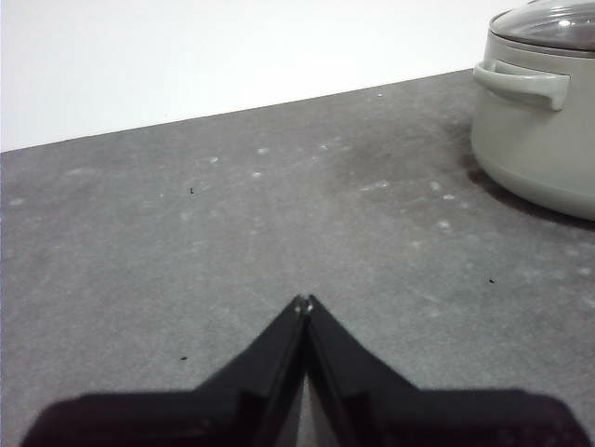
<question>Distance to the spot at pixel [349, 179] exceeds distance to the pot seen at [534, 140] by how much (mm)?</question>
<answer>Close to 134 mm.</answer>
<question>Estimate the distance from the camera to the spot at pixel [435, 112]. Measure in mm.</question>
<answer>605 mm from the camera.</answer>
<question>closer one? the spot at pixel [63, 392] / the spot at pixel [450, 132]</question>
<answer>Closer: the spot at pixel [63, 392]</answer>
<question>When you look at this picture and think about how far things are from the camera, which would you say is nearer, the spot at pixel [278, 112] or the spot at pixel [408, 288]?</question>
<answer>Looks like the spot at pixel [408, 288].</answer>
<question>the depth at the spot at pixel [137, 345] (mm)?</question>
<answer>Its depth is about 288 mm.</answer>
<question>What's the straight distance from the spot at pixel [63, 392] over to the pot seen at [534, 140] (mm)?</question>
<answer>That's roughly 371 mm.</answer>
